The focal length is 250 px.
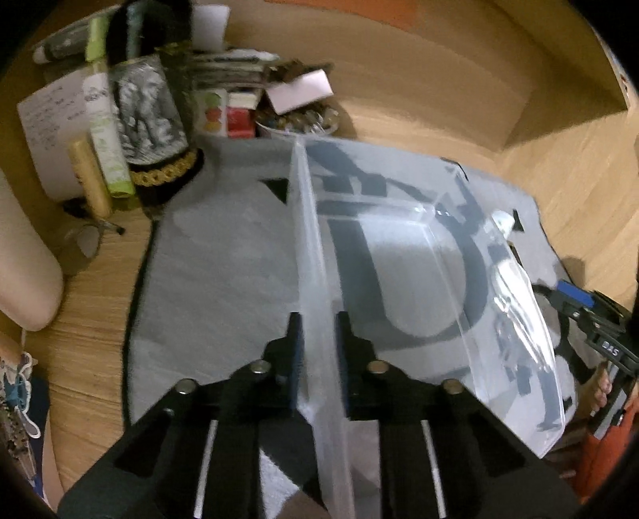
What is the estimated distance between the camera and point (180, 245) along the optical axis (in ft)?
0.592

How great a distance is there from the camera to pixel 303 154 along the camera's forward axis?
15.9cm

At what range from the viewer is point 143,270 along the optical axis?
167 mm

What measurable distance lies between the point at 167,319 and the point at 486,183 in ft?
1.611

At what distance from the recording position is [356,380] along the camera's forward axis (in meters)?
0.073

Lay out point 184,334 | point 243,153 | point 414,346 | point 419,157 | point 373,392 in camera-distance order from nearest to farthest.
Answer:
1. point 373,392
2. point 184,334
3. point 414,346
4. point 419,157
5. point 243,153

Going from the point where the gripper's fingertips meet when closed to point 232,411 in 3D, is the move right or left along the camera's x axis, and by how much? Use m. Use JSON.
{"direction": "left", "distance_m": 0.024}

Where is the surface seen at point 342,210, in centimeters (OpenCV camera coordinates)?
(2.2, -4.6, 23.3)

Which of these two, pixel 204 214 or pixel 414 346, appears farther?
pixel 204 214

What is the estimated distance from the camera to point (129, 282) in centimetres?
16.4

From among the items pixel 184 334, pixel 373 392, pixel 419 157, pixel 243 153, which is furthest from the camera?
pixel 243 153

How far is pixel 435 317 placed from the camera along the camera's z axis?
0.189 m

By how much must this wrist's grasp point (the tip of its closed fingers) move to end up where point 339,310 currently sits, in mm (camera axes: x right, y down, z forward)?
(15, 4, 47)

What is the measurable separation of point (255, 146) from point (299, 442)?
26.5 centimetres

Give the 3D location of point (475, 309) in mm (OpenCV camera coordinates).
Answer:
(141, 46, 187)

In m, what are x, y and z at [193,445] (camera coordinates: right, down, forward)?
(-0.036, 0.053, 0.048)

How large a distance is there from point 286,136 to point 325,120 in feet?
0.193

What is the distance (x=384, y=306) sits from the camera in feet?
0.612

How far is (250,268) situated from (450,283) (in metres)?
0.184

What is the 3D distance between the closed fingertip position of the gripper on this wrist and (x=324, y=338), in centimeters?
4.0

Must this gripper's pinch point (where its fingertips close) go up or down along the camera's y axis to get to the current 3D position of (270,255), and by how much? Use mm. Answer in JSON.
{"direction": "up", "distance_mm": 37}

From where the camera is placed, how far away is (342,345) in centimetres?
8.7

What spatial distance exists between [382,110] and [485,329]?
344 mm

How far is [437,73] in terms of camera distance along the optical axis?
0.277m

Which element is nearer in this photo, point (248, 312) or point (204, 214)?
point (248, 312)

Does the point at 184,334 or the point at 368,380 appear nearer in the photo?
the point at 368,380

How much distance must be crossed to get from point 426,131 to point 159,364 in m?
0.492
